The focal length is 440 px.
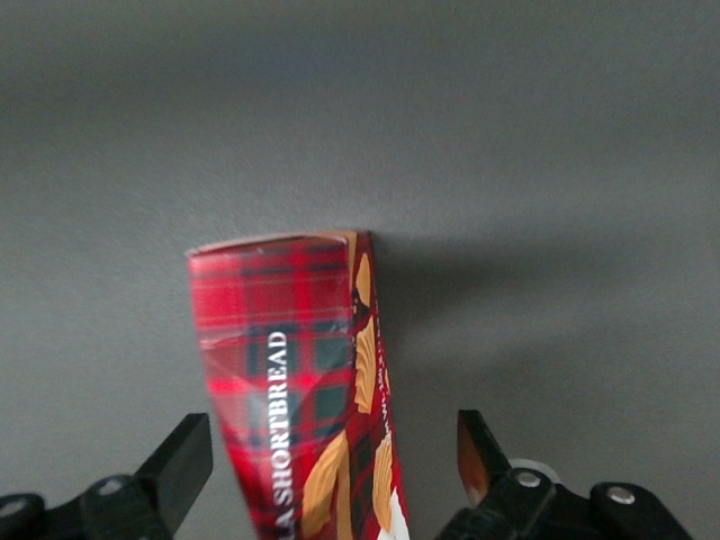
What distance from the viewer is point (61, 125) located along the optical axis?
21.0cm

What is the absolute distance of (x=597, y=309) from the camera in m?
0.209

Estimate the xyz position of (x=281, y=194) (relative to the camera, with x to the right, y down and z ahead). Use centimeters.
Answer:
(-3.9, -3.9, 20.9)

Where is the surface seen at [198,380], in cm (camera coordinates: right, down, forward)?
(-8.2, 5.2, 21.6)

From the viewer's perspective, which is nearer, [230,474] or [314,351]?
[314,351]

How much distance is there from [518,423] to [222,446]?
5.80 inches

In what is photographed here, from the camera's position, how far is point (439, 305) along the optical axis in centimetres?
21.1

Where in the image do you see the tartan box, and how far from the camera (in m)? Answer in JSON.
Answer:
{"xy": [282, 339], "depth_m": 0.105}

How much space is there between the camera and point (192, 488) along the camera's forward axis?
13.3 centimetres

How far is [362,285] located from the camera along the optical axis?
0.162 metres

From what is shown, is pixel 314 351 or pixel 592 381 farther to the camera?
pixel 592 381

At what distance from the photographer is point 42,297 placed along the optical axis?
215 millimetres

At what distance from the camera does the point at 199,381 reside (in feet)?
0.708

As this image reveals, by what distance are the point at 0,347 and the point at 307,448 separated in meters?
0.200

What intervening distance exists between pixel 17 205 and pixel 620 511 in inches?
10.54

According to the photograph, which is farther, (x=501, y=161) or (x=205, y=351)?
(x=501, y=161)

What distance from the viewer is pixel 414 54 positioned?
0.205 metres

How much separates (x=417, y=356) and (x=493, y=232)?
70mm
